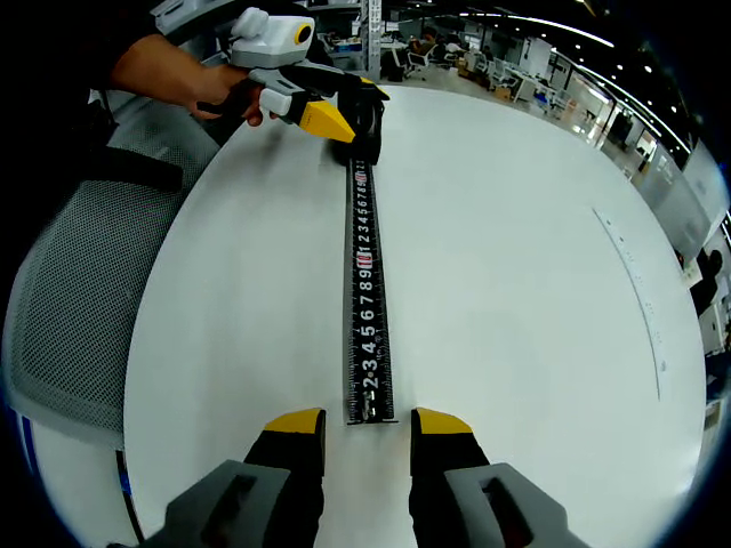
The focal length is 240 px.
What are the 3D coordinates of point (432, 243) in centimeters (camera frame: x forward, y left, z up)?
(18.4, -5.0, 3.7)

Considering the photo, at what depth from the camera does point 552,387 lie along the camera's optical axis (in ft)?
0.428

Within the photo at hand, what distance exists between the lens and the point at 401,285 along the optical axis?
0.167 meters

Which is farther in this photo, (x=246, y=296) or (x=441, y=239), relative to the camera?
(x=441, y=239)

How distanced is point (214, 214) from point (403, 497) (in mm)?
289

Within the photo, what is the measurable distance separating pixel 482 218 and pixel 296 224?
0.167 metres

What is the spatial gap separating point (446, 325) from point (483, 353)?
1.28 inches

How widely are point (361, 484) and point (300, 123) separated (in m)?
0.257

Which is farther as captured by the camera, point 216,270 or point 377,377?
point 216,270

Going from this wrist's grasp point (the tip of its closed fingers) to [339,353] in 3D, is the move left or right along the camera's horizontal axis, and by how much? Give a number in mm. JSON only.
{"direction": "left", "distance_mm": 22}

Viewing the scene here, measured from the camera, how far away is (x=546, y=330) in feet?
0.495

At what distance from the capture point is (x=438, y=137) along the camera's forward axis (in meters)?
0.270

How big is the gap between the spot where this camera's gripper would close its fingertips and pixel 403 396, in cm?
1.9

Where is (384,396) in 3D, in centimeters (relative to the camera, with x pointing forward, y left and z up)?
(12.1, -0.8, -5.7)

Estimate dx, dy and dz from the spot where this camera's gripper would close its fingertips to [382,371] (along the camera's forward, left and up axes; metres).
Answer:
(0.002, -0.003, 0.017)

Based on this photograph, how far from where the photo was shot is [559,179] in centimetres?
25.1

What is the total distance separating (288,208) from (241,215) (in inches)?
1.92

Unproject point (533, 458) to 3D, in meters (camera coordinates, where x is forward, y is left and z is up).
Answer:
(0.108, -0.115, -0.117)

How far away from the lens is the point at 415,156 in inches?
9.56

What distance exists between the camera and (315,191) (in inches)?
8.39

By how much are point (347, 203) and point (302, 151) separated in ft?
0.406

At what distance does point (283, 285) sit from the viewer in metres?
0.167

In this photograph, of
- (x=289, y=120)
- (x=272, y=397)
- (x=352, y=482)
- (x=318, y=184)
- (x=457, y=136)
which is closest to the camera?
(x=352, y=482)

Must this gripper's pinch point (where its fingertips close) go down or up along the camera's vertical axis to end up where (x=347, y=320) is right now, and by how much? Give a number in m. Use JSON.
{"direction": "up", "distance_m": 0.043}

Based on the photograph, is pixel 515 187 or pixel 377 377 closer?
pixel 377 377

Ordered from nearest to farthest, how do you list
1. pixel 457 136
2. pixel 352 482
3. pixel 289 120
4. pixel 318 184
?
1. pixel 352 482
2. pixel 289 120
3. pixel 318 184
4. pixel 457 136

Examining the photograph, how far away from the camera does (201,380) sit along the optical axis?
0.133 meters
